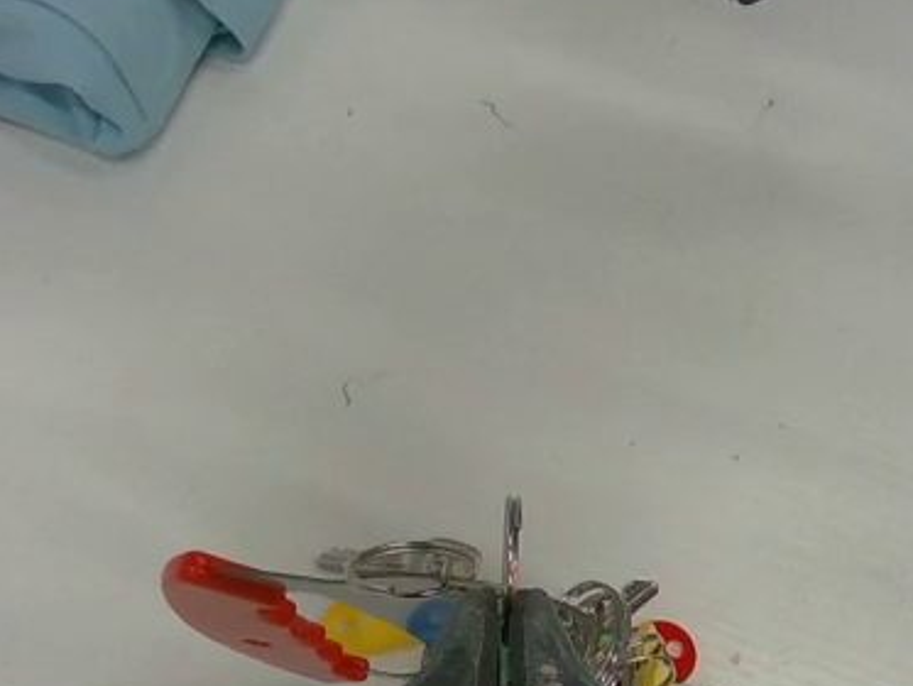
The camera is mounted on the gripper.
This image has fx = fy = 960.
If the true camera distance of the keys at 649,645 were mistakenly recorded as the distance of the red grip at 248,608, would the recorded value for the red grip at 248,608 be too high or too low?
Too high
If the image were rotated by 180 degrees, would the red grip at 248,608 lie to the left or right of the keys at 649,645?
Right
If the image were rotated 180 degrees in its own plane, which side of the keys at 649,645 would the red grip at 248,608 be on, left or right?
Right
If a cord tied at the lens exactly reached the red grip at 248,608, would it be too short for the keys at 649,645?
Yes
